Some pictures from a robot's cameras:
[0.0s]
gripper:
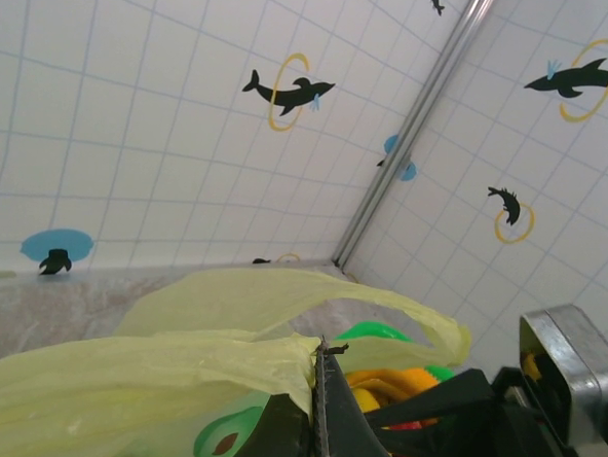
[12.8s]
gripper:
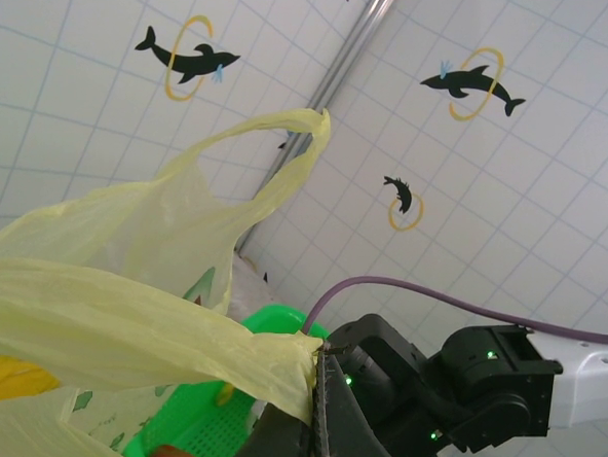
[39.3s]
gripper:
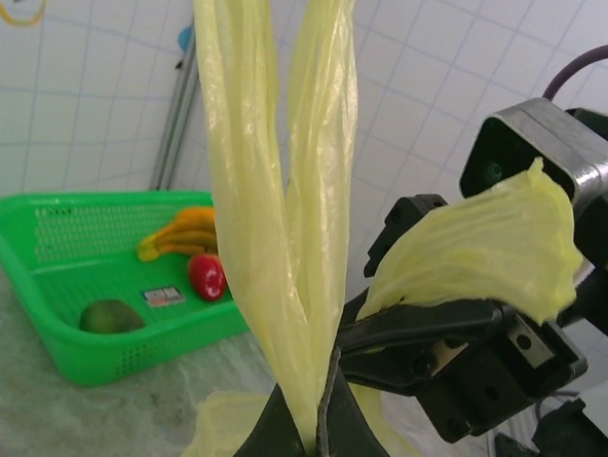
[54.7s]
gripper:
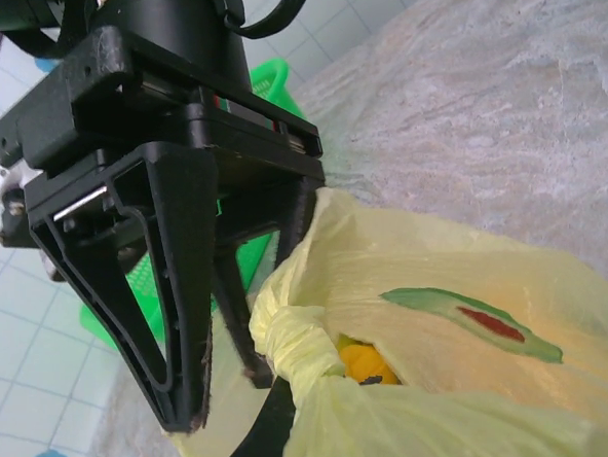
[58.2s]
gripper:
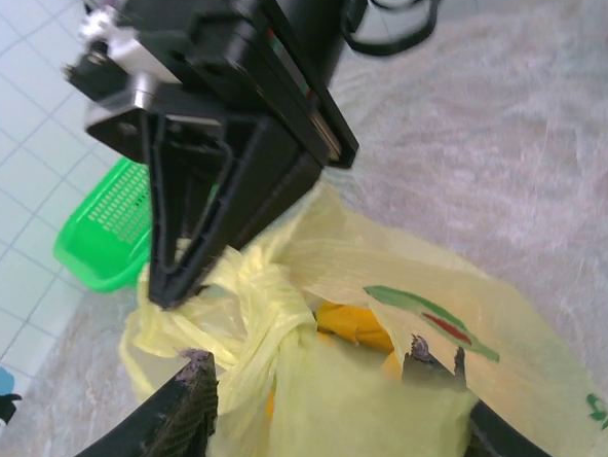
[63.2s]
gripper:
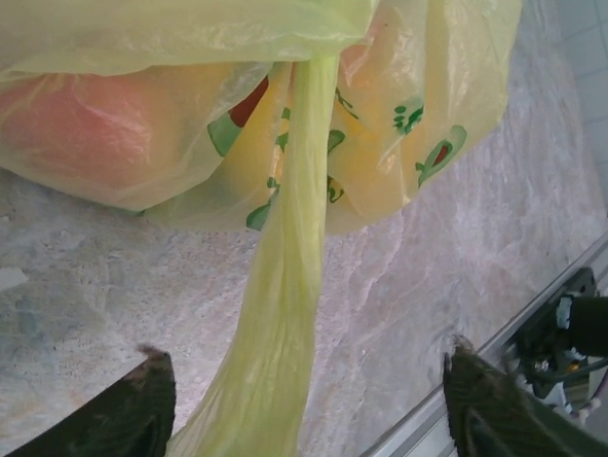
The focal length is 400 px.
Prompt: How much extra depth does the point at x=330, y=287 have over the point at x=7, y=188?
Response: 90 mm.

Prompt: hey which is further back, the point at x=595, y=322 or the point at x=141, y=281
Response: The point at x=595, y=322.

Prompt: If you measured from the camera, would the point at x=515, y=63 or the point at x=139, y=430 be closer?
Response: The point at x=139, y=430.

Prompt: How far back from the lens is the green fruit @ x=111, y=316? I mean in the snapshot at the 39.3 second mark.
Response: 408 mm.

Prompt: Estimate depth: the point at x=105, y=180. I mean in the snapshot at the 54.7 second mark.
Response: 104 mm.

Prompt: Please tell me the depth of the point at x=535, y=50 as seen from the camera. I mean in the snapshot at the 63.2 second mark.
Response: 488 mm.

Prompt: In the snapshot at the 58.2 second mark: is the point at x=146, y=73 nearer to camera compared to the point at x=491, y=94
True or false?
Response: True.

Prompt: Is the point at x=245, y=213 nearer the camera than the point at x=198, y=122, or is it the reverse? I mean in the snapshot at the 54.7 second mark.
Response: The point at x=198, y=122.

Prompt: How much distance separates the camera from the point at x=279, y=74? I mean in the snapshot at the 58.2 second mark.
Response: 128 mm.

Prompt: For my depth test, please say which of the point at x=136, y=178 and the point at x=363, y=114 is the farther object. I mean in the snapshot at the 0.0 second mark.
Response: The point at x=363, y=114.

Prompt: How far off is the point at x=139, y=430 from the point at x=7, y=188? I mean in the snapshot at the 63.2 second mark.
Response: 128 mm.

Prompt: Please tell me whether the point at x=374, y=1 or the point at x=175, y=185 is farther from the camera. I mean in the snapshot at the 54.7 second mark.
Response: The point at x=374, y=1.

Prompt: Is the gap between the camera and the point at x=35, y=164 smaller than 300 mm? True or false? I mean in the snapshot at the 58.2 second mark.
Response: False.

